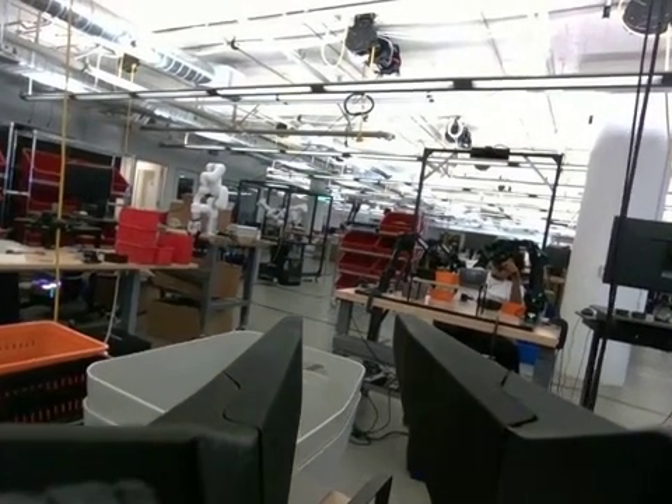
wrist-cam vertical offset from the gripper axis to the black basket at (35, 396) = down by 19.6 cm
wrist-cam vertical offset from the gripper axis to the white bin at (143, 382) = down by 16.2 cm
the white bin at (143, 382) forward separation from fingertips along the gripper's pointing direction = 19.8 cm
